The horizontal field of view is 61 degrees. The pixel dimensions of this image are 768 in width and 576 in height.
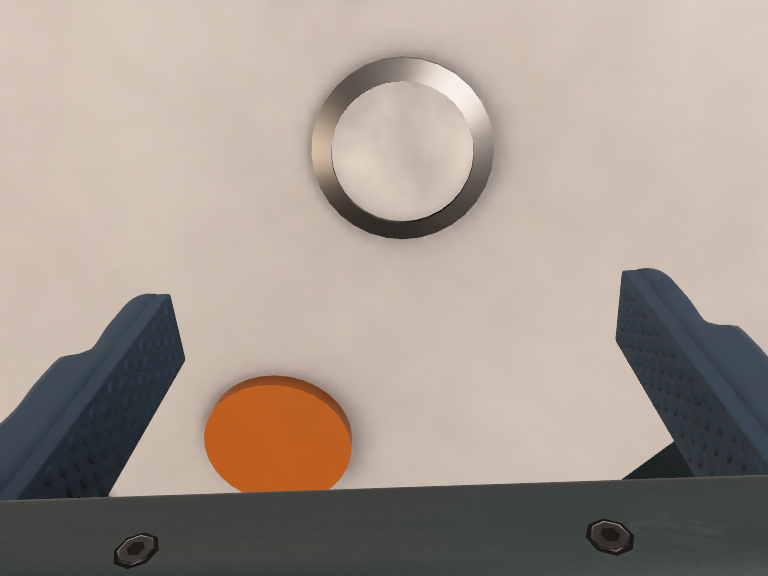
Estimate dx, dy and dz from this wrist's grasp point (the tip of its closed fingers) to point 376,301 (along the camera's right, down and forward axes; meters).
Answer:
(-0.007, 0.000, 0.198)

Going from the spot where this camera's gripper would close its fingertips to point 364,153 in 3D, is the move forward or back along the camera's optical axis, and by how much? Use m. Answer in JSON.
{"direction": "forward", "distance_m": 0.156}

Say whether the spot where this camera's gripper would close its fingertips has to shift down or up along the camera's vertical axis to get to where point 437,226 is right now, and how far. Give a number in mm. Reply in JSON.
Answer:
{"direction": "up", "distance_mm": 39}

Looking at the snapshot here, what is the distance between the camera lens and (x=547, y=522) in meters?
0.069

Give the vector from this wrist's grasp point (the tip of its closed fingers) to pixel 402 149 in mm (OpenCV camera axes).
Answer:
(7, -75, 154)

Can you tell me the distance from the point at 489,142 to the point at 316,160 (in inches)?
3.36

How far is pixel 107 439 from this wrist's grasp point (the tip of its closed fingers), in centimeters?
7.1

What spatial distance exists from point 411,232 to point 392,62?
0.084m

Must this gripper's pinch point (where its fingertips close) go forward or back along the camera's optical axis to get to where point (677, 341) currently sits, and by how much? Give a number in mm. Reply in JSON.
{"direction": "back", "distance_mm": 39}

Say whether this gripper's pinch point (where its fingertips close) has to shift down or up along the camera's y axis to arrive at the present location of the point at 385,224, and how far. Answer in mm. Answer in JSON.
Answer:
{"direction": "up", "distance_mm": 40}

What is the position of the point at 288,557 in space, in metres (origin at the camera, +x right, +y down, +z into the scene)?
(-0.010, 0.028, 0.068)

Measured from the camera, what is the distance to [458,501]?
73mm

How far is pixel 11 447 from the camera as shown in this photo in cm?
10.8

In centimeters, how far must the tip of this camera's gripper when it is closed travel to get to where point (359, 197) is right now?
17.5

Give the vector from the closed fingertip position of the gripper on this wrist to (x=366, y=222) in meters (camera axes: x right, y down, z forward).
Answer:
(-0.012, -0.041, 0.170)

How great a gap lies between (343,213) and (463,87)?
86 mm

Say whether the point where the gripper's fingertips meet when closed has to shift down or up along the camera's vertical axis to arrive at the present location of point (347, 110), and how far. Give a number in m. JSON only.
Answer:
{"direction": "up", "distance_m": 0.093}

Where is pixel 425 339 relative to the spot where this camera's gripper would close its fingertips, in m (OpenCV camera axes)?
(0.021, 0.022, 0.207)

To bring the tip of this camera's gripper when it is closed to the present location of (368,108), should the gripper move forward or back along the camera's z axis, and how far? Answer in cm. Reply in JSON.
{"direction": "forward", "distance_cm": 14.6}

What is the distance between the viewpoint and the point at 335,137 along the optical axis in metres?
0.316
